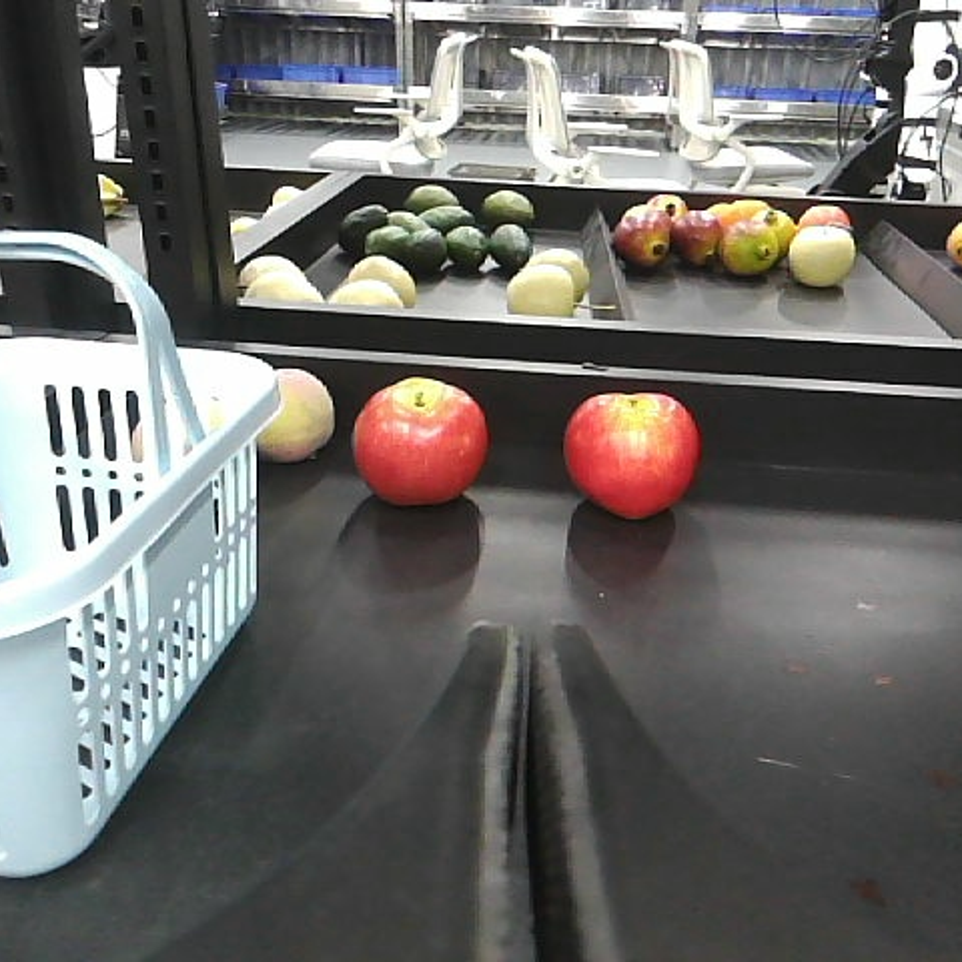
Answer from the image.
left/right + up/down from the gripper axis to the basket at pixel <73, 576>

15.8 centimeters left / 9.9 centimeters down.

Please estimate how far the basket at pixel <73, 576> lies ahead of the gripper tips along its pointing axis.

21.8 centimeters.

